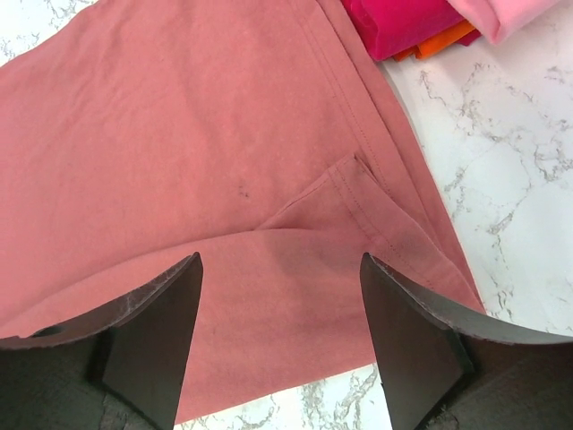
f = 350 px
pixel column 426, row 386 distance from lens: 3.2 inches
Distance (pixel column 37, row 223, pixel column 201, row 254): 7.0 inches
depth at pixel column 201, row 254: 8.7 inches
depth of pixel column 350, row 50: 9.1 inches
